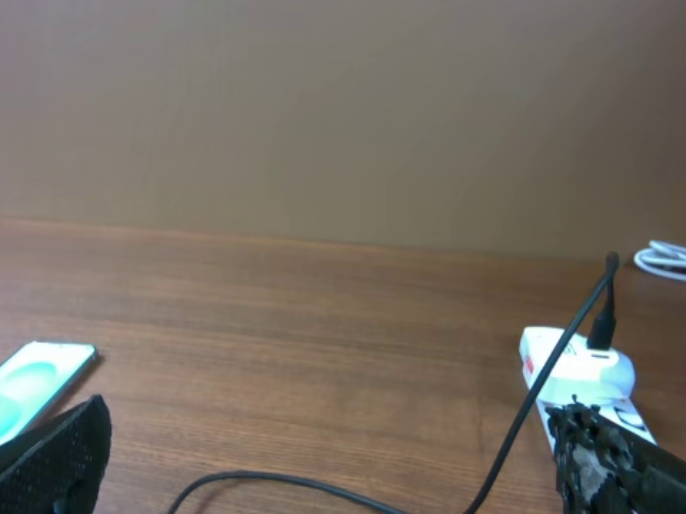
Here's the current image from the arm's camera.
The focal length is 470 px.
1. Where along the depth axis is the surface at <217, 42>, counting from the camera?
550 mm
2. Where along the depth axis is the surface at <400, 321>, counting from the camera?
471 mm
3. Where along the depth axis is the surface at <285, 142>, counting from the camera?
594 mm
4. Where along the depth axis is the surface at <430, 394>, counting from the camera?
375 mm
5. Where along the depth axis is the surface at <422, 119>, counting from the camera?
563 mm
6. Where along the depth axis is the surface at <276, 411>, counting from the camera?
352 mm
